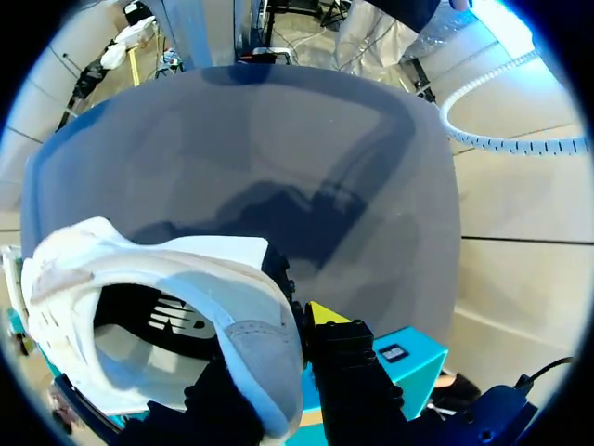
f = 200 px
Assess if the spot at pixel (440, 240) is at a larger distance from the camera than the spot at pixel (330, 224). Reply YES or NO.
YES.

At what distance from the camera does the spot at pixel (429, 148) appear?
The depth is 41.2 cm.

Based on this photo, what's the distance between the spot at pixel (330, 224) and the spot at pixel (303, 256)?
My estimate is 7.6 cm.

